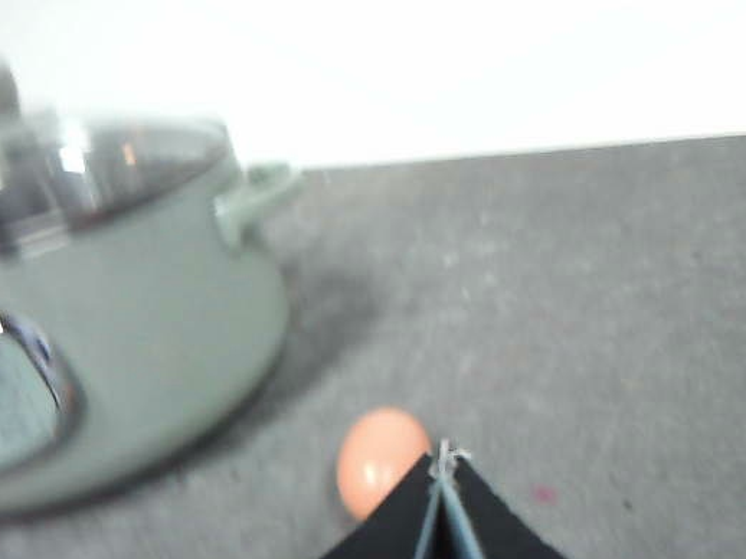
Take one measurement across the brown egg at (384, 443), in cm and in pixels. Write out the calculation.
Real size ≈ 4.6 cm
Opposite edges: (340, 491), (410, 416)
Apparent size = √((410 - 340)² + (491 - 416)²) = 103 px
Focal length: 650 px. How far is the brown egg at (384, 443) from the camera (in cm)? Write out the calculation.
Depth = focal length · real size / apparent size = 650 · 4.6 / 103 = 29.0 cm
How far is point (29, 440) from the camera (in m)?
0.28
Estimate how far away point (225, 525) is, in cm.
30.8
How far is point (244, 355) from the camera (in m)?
0.35
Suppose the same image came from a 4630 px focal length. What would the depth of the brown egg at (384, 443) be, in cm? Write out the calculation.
Depth = focal length · real size / apparent size = 4630 · 4.6 / 103 = 206.8 cm
